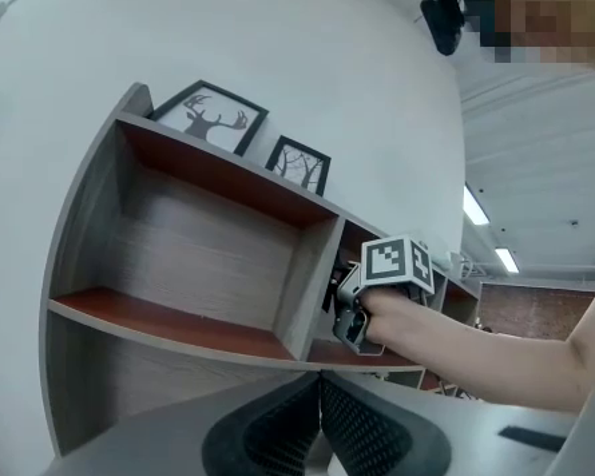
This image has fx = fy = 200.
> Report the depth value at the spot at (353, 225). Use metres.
Roughly 0.291 m
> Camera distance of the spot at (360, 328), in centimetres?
Roughly 24.9 cm
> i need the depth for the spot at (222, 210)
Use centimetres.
Roughly 33.9 cm
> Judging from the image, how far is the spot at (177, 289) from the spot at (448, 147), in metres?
Roughly 1.037 m
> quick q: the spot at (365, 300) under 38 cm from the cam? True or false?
True
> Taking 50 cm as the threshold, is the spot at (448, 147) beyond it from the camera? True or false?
True
